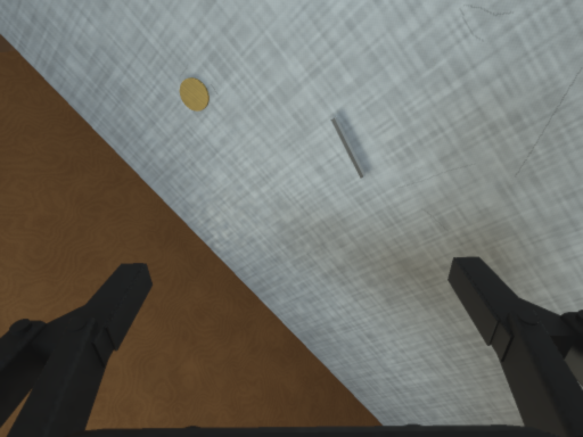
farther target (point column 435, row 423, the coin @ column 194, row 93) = Point column 435, row 423.
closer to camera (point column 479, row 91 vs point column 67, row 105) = Point column 479, row 91.
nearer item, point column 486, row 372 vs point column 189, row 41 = Point column 189, row 41.
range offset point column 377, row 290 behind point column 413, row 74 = 9.3 cm.
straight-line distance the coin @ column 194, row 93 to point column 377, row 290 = 21.2 cm.
